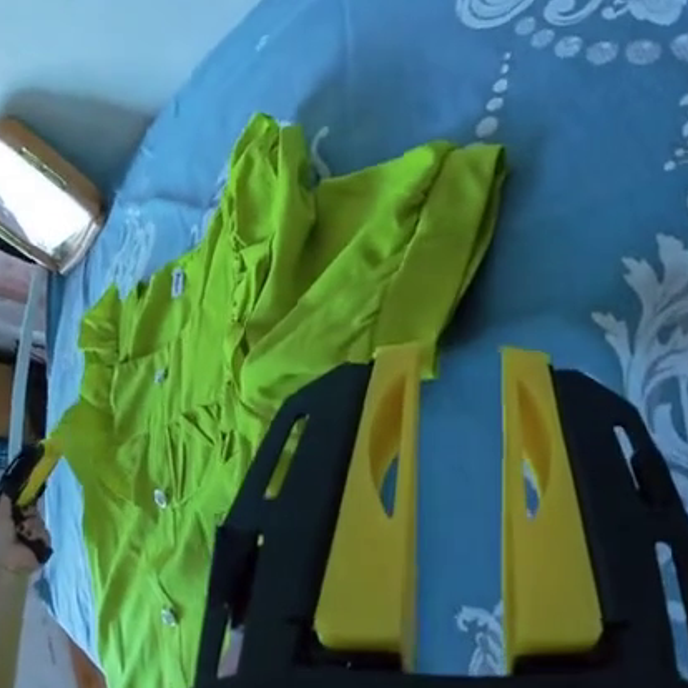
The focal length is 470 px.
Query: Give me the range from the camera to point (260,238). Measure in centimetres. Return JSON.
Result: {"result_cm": 34.6}
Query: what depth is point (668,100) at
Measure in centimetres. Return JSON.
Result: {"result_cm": 15.1}
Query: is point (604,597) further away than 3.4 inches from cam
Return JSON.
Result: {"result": false}
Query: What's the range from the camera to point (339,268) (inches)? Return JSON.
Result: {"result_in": 9.9}
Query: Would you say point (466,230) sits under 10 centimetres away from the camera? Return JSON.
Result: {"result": false}
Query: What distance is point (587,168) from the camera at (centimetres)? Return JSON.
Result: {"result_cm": 17.6}
